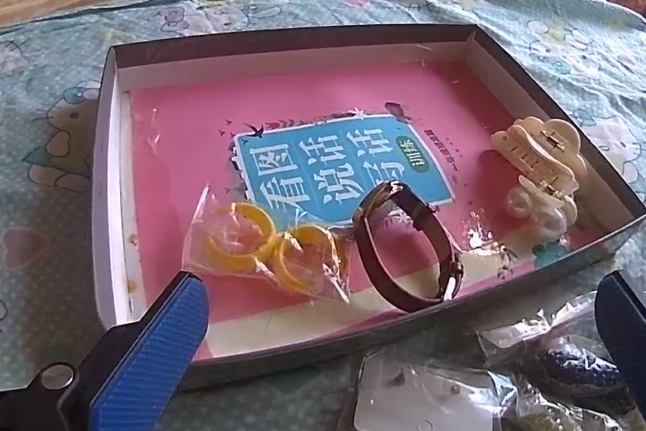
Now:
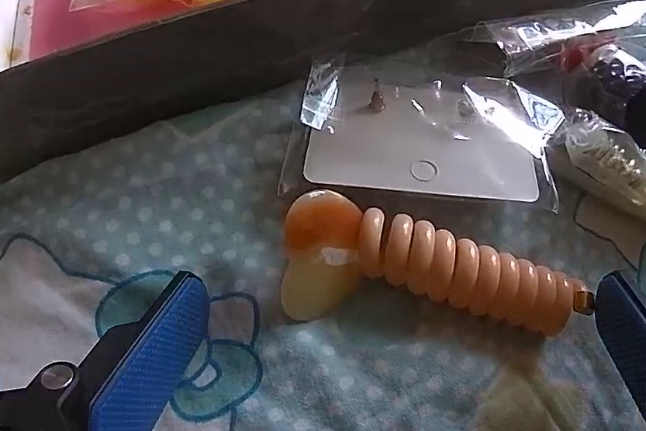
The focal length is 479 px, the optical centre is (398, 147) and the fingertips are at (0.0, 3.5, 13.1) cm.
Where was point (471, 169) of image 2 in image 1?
[453, 428]
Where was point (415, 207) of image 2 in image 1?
out of view
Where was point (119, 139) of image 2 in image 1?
[234, 389]
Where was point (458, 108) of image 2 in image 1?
[450, 388]
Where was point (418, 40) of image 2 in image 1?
[430, 325]
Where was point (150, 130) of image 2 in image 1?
[256, 387]
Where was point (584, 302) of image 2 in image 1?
out of view
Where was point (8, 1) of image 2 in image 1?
[117, 230]
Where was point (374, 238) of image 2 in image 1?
out of view
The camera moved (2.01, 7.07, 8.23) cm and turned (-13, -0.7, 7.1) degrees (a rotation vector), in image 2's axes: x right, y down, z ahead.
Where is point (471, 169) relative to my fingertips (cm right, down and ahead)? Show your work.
In image 1: (453, 428)
Lens distortion: too large to triangulate
Depth by eye ≈ 13.0 cm
Right of the camera = (x - centre x) · depth / focal length = (471 - 398) · 13.0 / 479 = 2.0 cm
Down from the camera = (y - centre y) · depth / focal length = (169 - 147) · 13.0 / 479 = 0.6 cm
From the fingertips = (right, down, depth) - fingertips = (2.0, 0.6, 13.0) - (0.0, 3.5, 13.1) = (2.0, -2.9, -0.1) cm
Would the fingertips close on that exact spot? no
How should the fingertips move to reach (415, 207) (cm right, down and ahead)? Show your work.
In image 1: out of view, so can't triangulate
Depth by eye ≈ 12.7 cm
Right of the camera = (x - centre x) · depth / focal length = (415 - 398) · 12.7 / 479 = 0.5 cm
Down from the camera = (y - centre y) · depth / focal length = (207 - 147) · 12.7 / 479 = 1.6 cm
From the fingertips = (right, down, depth) - fingertips = (0.5, 1.6, 12.7) - (0.0, 3.5, 13.1) = (0.5, -1.9, -0.4) cm
Would the fingertips close on that exact spot? no
